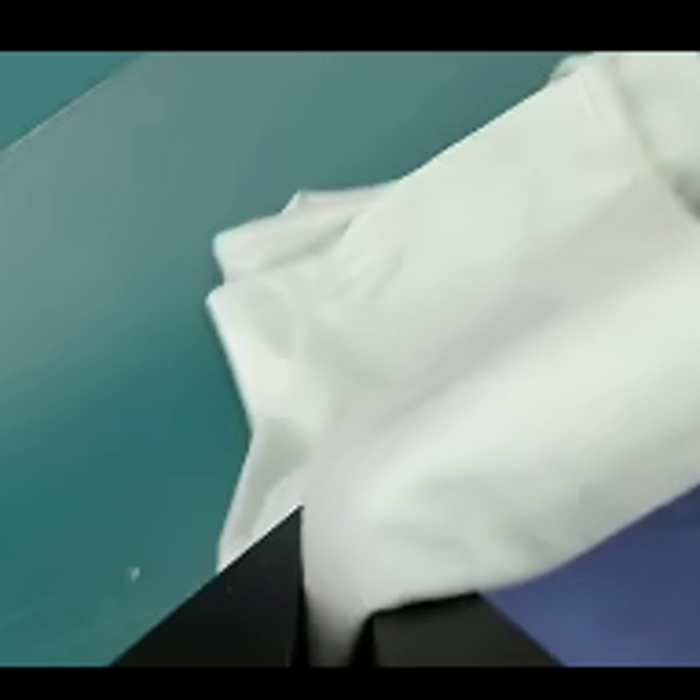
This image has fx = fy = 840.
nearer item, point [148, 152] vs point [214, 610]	point [214, 610]
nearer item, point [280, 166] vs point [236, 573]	point [236, 573]
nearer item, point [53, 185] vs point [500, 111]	point [500, 111]
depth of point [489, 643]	0.11 meters
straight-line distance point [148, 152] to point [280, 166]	0.09 meters
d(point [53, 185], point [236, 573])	0.43 meters
